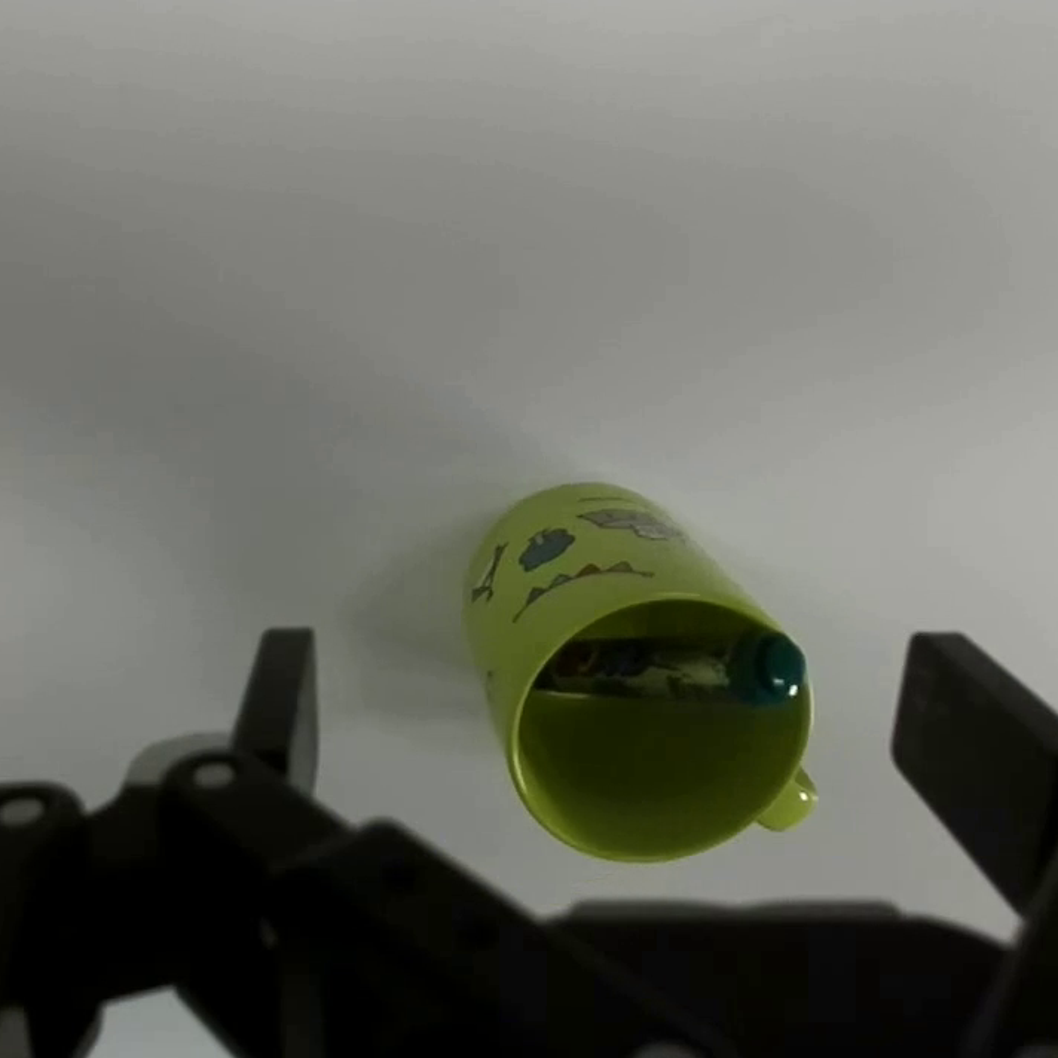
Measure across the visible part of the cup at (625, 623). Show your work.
Real size ≈ 11.9 cm
Endpoints: (580, 485), (699, 850)
Apparent size = √((699 - 580)² + (850 - 485)²) = 384 px
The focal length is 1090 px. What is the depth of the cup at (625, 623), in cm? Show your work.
Depth = focal length × real size / apparent size = 1090 × 11.9 / 384 = 33.8 cm
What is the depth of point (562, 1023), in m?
0.073
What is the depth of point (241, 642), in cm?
37.6
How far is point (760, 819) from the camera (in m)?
0.312
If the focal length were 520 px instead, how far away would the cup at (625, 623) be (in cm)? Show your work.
Depth = focal length × real size / apparent size = 520 × 11.9 / 384 = 16.1 cm
